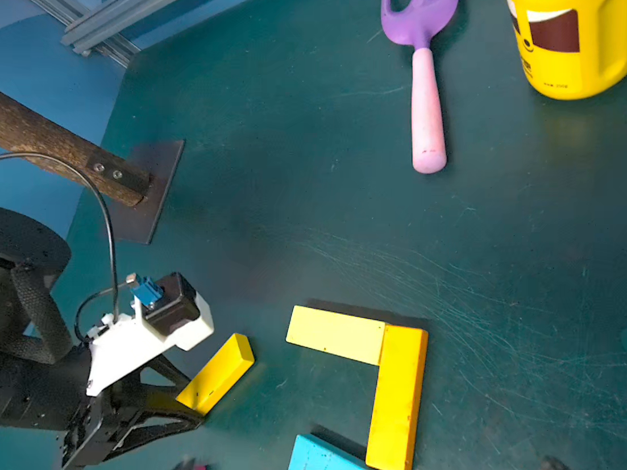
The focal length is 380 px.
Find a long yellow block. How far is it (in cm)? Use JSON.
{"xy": [235, 359], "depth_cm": 34.7}
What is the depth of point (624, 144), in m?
0.240
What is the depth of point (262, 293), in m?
0.371
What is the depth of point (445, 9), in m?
0.327
